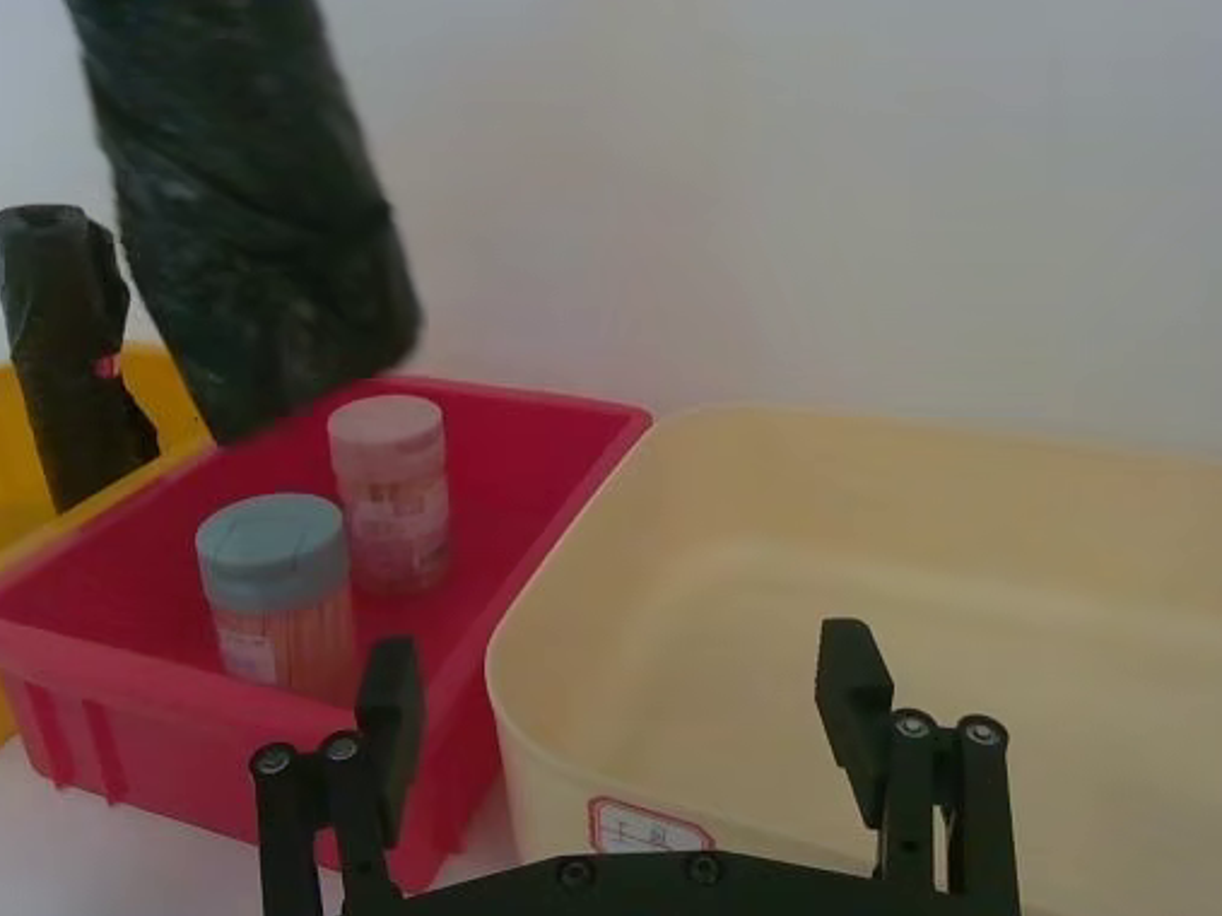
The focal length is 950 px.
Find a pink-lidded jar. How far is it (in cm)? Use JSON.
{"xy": [386, 437], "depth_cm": 39.6}
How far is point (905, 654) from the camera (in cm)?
40.1
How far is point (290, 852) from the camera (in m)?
0.132
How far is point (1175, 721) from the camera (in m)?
0.365
